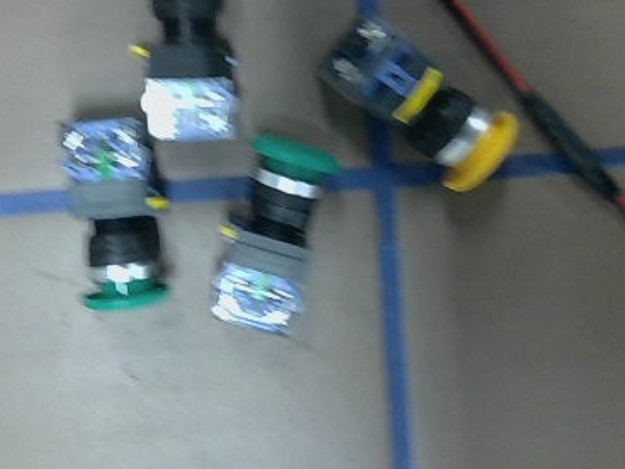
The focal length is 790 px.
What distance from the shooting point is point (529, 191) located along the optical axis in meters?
0.325

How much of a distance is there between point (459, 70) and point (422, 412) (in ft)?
0.459

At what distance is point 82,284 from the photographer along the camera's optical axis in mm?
321

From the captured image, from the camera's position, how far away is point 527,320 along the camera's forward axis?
32.9 cm

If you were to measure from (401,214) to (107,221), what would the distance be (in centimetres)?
11.9

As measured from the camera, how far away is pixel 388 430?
1.099ft

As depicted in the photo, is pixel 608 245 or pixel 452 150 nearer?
pixel 452 150

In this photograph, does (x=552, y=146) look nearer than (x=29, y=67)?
No

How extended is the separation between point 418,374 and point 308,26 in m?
0.148

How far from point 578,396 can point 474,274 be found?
67 mm

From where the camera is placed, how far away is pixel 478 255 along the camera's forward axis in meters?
0.326

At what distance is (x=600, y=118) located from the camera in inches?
12.61

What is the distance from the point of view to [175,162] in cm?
32.0

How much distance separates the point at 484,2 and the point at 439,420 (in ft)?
0.557

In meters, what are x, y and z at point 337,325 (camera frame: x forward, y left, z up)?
(0.326, -0.010, -0.037)

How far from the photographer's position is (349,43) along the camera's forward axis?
0.997 ft

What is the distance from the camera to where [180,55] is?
0.306 m

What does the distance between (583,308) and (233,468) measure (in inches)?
6.22

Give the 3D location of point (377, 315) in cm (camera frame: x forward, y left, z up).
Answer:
(32.6, -2.6, -3.3)

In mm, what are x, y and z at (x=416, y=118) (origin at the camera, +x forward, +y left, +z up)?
(310, -40, 45)
